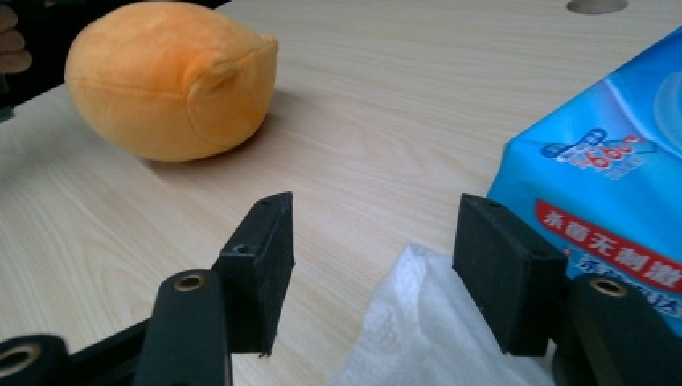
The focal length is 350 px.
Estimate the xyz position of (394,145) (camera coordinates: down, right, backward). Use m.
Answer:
(-0.033, 0.038, -0.244)

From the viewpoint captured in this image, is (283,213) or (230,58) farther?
(230,58)

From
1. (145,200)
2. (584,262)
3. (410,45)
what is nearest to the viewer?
(584,262)

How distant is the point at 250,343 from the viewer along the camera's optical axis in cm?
7.5

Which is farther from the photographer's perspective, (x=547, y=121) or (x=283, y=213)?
(x=547, y=121)

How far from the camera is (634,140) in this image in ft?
0.433

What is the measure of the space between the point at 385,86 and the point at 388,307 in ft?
0.689

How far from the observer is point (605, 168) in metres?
0.118

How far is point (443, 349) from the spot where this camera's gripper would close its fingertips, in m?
0.059

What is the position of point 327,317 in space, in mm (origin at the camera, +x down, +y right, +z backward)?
(59, -6, -164)

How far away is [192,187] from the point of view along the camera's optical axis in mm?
257

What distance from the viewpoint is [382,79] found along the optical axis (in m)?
0.313

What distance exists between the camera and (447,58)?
12.47 inches

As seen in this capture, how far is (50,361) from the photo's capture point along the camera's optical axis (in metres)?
0.052

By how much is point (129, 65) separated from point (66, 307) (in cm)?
14.7

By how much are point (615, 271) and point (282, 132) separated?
233mm

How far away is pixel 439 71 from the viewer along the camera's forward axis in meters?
0.303

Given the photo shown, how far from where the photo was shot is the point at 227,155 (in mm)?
277

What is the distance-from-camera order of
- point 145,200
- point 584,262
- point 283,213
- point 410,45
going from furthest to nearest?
point 410,45 → point 145,200 → point 584,262 → point 283,213

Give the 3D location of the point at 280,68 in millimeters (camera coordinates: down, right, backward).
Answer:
(-133, -64, -373)

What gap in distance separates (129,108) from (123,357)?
200mm

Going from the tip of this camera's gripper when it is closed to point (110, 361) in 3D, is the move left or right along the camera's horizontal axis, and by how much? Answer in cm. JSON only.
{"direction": "left", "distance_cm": 4.9}

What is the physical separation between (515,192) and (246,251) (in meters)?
0.106

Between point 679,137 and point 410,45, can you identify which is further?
point 410,45

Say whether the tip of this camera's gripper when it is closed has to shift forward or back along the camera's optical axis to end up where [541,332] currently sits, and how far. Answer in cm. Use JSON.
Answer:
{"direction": "back", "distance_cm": 4.2}

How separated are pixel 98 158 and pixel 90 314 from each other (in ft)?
0.585

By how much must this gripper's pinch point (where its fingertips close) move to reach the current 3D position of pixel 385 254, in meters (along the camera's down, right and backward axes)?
(0.026, 0.014, -0.070)
